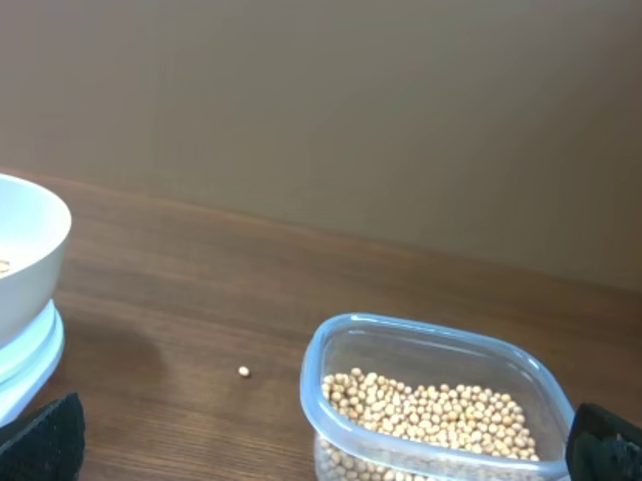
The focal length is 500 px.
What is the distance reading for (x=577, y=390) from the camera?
434 millimetres

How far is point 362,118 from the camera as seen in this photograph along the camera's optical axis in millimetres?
577

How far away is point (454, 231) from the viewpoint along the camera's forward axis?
2.069 feet

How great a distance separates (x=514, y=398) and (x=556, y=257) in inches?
14.20

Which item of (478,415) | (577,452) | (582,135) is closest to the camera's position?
(577,452)

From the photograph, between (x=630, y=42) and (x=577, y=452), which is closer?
(x=577, y=452)

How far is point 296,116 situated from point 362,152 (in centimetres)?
8.8

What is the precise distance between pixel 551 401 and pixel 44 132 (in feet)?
1.987

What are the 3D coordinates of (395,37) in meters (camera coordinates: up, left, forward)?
(0.218, -0.080, 0.538)

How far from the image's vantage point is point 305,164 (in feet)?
1.980

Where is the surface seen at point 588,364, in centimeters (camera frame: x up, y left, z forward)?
(-11.9, -25.8, 47.6)

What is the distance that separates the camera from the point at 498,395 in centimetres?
34.0

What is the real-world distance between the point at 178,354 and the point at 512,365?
9.49 inches

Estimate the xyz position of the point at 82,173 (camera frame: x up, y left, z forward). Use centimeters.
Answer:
(8.3, 29.5, 62.4)

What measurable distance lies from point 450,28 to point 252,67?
21.8cm

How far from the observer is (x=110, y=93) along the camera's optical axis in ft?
1.900

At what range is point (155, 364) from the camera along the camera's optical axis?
0.365m

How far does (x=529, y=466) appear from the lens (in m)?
0.244

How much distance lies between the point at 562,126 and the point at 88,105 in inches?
21.57

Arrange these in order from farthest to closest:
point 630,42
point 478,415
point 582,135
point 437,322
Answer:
1. point 582,135
2. point 630,42
3. point 437,322
4. point 478,415

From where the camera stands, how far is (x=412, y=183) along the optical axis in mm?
607

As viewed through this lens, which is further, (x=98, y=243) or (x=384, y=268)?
(x=384, y=268)

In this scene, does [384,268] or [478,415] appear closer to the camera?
[478,415]
